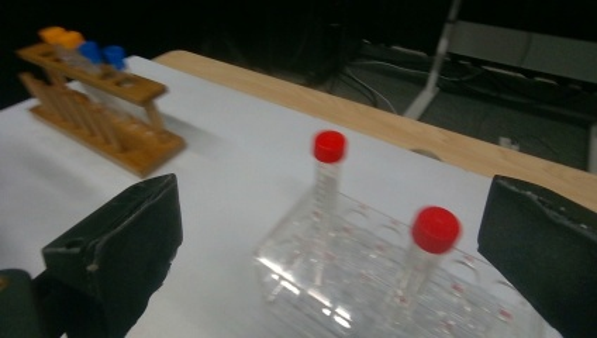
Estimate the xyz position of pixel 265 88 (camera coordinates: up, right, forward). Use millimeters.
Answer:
(139, -57, 531)

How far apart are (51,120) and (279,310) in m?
0.394

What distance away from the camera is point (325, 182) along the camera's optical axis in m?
0.201

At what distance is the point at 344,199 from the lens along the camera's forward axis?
22.3 cm

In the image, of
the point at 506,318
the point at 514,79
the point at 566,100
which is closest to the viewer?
the point at 506,318

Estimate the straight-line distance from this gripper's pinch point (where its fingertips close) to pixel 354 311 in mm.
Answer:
93

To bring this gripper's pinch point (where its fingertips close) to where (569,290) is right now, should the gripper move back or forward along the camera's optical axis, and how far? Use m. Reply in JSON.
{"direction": "back", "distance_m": 0.048}

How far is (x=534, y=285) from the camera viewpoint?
72 mm

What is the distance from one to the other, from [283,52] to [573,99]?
153.7cm

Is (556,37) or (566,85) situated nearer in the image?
(556,37)

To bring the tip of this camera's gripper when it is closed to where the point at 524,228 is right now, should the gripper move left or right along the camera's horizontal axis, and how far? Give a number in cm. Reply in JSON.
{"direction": "right", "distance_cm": 4.6}

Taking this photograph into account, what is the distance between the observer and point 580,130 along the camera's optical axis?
1.409 meters

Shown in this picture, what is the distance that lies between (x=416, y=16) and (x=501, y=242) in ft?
7.135

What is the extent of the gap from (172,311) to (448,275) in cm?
20.1

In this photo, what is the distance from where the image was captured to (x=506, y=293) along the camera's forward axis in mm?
171

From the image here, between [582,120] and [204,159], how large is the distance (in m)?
1.864

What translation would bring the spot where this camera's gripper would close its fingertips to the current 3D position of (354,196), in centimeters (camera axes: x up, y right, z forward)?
(-2.3, 5.0, 20.7)

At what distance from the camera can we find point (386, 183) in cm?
33.3

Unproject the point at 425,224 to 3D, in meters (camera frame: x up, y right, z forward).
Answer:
(-0.026, 0.058, 0.140)

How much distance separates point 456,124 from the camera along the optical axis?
146.2 cm

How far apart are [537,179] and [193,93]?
18.92 inches

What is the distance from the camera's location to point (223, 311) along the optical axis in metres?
0.236

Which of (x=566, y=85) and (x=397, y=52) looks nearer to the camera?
(x=566, y=85)

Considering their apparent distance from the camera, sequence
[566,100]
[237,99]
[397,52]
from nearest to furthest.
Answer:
1. [237,99]
2. [566,100]
3. [397,52]

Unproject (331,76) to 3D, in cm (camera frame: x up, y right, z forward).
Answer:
(53.7, 19.6, 179.3)

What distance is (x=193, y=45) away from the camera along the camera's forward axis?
1.444m
